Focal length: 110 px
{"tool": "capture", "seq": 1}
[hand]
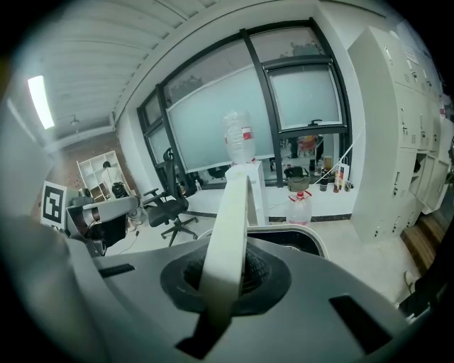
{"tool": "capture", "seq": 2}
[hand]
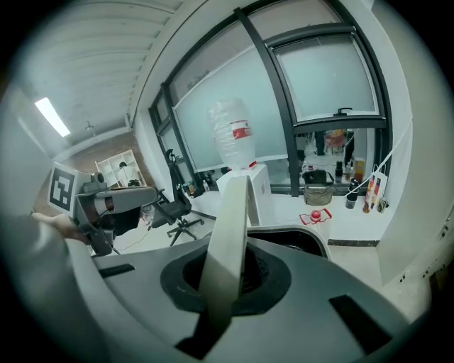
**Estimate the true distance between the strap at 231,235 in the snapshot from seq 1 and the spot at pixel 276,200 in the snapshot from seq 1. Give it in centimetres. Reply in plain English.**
approx 127.4 centimeters

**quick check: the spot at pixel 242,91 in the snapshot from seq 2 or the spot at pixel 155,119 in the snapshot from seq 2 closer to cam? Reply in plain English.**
The spot at pixel 242,91 in the snapshot from seq 2 is in front.

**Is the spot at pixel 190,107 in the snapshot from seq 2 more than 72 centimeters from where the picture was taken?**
Yes.

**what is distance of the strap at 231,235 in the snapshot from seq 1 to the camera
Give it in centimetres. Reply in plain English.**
About 7.4 centimeters from the camera.

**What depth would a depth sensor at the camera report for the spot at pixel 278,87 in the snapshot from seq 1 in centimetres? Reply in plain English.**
Looks like 95.5 centimeters.

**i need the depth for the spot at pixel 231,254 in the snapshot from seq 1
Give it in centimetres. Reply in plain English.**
6.1 centimeters, roughly.

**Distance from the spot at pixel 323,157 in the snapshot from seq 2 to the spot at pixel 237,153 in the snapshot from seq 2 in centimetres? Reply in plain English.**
It comes to 100.0 centimeters.

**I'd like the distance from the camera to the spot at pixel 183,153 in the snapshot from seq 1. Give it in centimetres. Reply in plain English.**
Approximately 192.8 centimeters.

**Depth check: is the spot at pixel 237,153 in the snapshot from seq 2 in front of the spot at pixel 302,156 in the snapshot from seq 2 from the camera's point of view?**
Yes.

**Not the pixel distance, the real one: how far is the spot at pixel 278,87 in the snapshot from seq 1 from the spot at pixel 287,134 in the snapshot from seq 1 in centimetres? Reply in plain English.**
Straight line: 58.6 centimeters.

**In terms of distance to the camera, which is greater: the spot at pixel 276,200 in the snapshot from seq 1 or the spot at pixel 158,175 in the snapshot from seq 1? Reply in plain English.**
I'd go with the spot at pixel 158,175 in the snapshot from seq 1.

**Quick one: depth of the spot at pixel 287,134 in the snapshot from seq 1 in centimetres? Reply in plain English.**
That's 111.1 centimeters.

